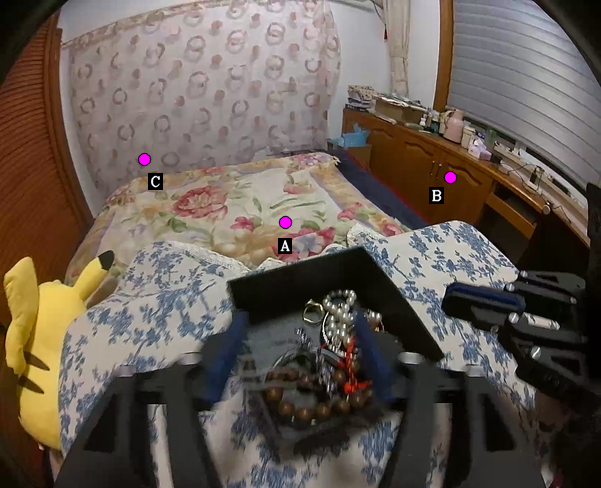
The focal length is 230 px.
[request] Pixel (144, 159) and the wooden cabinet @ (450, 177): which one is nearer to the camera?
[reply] wooden cabinet @ (450, 177)
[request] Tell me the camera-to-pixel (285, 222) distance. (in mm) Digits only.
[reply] 816
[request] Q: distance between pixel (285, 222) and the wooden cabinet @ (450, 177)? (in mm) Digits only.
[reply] 1077
